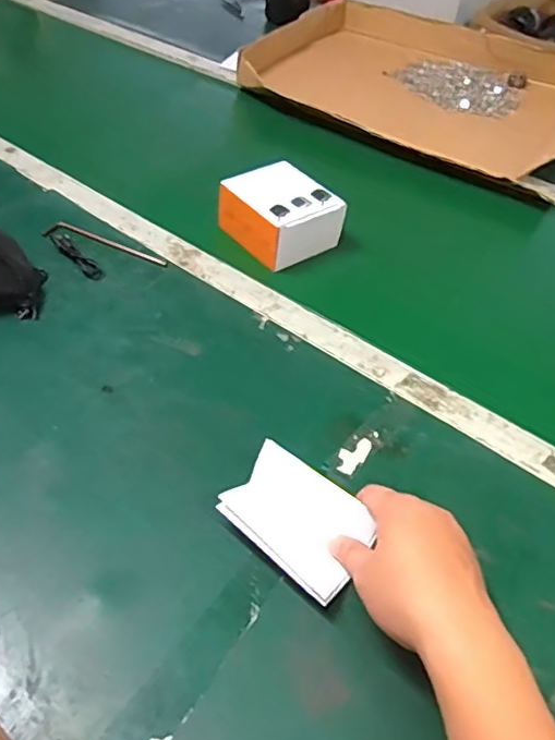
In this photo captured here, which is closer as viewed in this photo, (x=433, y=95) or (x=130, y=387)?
(x=130, y=387)

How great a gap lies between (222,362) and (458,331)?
55.1cm

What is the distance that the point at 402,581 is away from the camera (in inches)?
15.26

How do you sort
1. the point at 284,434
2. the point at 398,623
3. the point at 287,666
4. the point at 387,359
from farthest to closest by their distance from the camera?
1. the point at 387,359
2. the point at 284,434
3. the point at 287,666
4. the point at 398,623

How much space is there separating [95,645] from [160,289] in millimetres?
361

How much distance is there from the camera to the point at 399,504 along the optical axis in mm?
423

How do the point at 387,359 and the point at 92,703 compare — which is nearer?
the point at 92,703

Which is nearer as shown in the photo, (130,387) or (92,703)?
(92,703)

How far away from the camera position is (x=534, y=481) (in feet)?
1.771

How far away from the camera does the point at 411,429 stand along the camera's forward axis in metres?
0.559

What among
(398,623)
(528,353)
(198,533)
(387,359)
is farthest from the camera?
(528,353)

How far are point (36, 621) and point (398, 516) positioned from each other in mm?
254

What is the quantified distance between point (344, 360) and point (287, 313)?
0.265 ft

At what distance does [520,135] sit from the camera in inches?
36.51

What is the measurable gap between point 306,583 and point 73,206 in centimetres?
53.4

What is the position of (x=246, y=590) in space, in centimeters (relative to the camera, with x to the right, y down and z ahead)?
(-2.3, 15.4, 45.2)

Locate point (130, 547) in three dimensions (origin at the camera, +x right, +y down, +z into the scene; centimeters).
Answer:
(-11.2, 13.3, 47.3)

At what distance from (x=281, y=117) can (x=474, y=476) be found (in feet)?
2.228

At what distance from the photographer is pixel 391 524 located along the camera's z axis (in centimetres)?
41.8

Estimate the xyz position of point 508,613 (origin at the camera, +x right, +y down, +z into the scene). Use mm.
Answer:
(162, 170, 468)

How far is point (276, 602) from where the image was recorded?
0.446 m

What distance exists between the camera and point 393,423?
1.849 feet

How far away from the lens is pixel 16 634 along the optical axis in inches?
16.36
